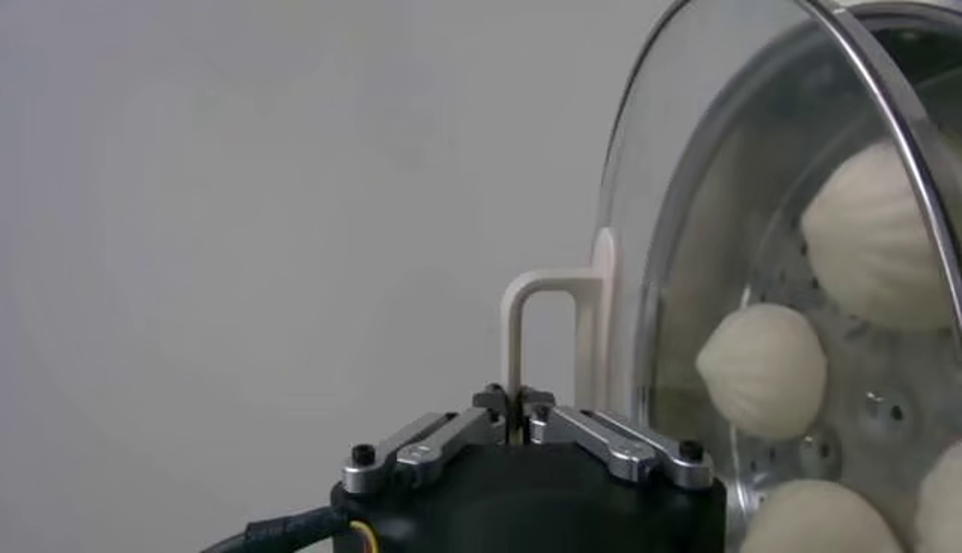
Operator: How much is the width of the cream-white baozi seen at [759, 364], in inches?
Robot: Around 2.5 in, I'd say.
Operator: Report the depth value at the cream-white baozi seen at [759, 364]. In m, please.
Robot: 0.264 m.
